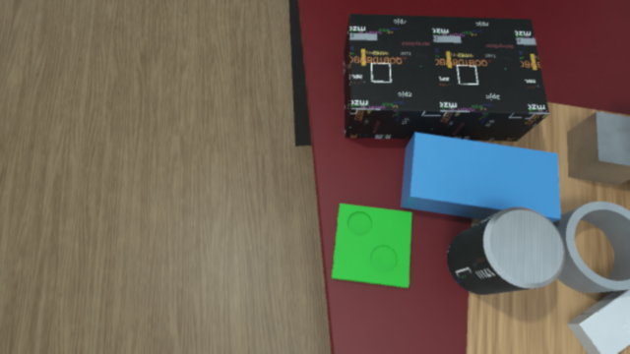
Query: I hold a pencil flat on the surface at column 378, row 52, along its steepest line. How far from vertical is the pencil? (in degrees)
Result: 90
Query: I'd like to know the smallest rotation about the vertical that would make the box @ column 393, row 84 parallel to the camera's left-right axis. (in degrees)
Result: 1
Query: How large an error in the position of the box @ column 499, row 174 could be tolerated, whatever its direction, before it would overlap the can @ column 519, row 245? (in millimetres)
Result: 14
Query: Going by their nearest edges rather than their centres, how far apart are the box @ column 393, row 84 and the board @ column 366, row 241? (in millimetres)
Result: 88
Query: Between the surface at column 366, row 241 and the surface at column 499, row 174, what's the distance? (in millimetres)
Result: 165
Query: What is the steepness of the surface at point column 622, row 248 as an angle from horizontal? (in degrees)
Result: 90
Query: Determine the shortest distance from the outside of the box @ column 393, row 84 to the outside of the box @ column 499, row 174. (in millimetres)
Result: 12
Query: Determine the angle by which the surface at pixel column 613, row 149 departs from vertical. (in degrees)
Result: 90
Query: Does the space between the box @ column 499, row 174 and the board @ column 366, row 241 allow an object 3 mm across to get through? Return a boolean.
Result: True
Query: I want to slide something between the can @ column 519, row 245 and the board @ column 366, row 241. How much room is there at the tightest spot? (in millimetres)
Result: 43
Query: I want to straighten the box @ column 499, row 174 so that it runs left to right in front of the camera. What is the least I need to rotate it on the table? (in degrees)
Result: 9
